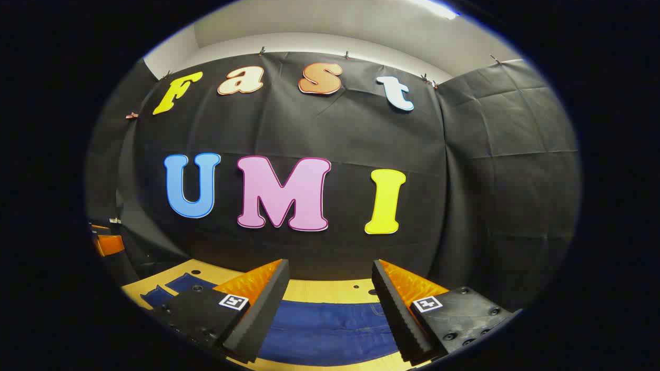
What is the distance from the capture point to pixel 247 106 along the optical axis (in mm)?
529

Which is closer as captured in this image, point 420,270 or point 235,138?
point 235,138

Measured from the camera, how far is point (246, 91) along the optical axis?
52.8 centimetres

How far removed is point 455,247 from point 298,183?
2.674ft

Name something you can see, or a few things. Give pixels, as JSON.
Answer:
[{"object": "jeans", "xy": [324, 328]}, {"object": "legs", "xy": [177, 285]}]

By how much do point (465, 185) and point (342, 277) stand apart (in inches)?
30.20

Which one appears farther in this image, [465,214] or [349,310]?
[465,214]

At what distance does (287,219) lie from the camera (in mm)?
535

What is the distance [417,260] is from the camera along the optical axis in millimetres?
666

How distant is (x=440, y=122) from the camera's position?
0.69m

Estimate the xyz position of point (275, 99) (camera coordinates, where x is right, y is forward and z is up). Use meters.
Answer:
(-0.219, 0.549, 0.397)

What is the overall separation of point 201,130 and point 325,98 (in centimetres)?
54.4

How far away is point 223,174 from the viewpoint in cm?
49.9

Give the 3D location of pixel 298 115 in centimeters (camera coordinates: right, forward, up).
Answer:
(-11.6, 56.0, 29.9)

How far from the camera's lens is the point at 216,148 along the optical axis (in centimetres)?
49.7

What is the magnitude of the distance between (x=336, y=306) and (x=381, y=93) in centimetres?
101.5

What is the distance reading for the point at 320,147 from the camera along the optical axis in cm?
56.2
